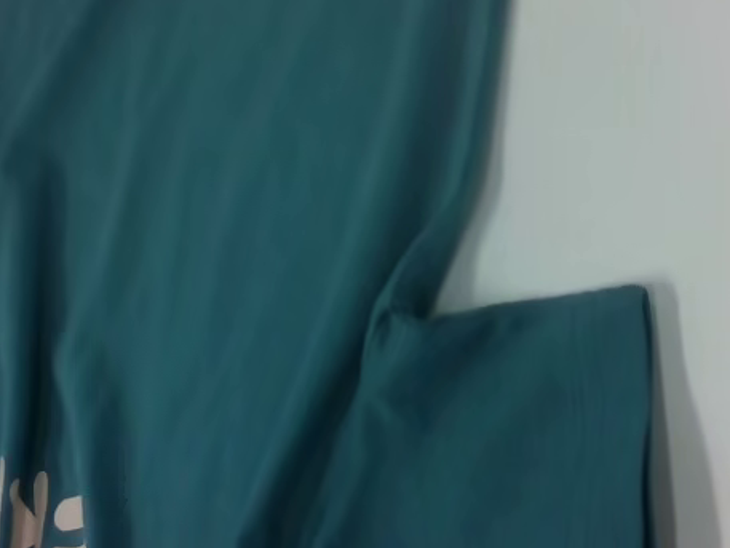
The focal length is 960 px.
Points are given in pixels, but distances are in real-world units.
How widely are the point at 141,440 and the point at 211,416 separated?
1.45 inches

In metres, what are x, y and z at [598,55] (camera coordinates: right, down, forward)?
(0.067, -0.063, 0.289)

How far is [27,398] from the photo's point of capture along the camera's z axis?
0.402 m

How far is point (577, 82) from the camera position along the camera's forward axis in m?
0.291

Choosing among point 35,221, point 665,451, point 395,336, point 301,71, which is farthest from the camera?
point 35,221

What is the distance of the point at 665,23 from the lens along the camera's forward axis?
278 mm

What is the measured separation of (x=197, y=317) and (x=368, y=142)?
9.4 cm

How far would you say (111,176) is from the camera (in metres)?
0.412

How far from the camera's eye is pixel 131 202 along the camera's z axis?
15.72 inches

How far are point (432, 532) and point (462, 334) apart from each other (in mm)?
58

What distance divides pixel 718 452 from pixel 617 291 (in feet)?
0.159

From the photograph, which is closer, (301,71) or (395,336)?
(395,336)

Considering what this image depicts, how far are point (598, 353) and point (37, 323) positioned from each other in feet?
0.833

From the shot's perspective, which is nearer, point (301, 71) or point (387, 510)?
point (387, 510)

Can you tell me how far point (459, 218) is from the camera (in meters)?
0.302

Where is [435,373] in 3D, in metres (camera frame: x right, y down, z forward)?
(0.021, 0.030, 0.289)

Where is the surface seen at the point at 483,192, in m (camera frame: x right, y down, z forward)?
(0.036, -0.025, 0.301)

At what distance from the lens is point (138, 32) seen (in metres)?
0.426

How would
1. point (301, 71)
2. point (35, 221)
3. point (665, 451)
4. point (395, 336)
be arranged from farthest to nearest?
1. point (35, 221)
2. point (301, 71)
3. point (395, 336)
4. point (665, 451)

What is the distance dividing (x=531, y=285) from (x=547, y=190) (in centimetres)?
2.8

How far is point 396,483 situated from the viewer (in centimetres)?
29.1

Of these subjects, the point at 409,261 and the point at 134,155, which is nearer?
the point at 409,261

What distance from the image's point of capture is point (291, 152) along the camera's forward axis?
0.351 meters
